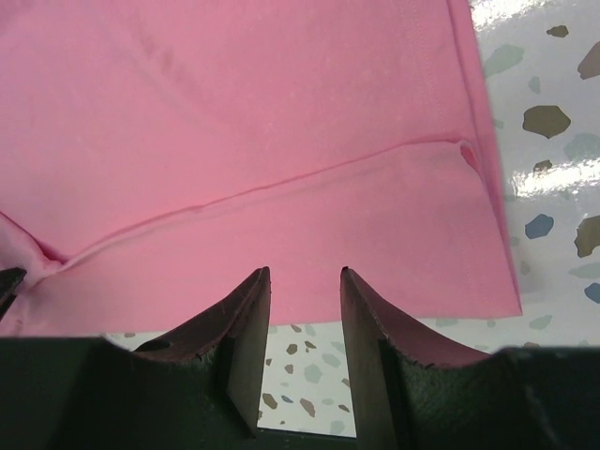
Looking through the camera, the spot at <11, 203> is about 40.2cm away.
Ranking the spot at <216, 39> and the spot at <100, 49> by depth, the farther comes out as the spot at <100, 49>.
The depth gap between the spot at <239, 339> and the farther spot at <321, 434> is 25.5cm.
The depth of the spot at <74, 117> is 31.7cm.
The distance from the camera to the spot at <368, 394> is 8.0cm.
Measured in 3D, the distance from the spot at <239, 339> to the spot at <11, 203> is 45.1cm.
